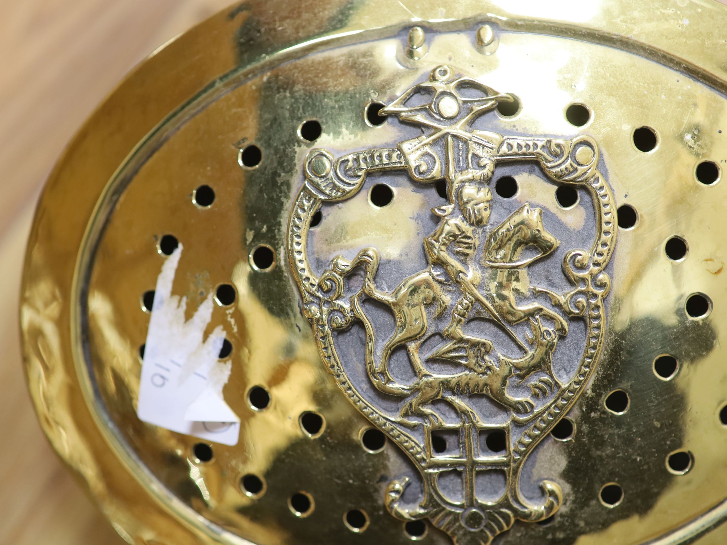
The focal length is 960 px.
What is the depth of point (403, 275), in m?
0.186
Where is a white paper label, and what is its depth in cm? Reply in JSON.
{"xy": [184, 367], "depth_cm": 19.8}
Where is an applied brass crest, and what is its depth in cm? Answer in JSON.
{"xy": [462, 309], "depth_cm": 18.5}
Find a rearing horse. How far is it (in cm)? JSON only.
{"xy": [437, 300], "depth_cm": 18.5}
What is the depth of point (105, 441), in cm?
20.8
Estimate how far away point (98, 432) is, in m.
0.208
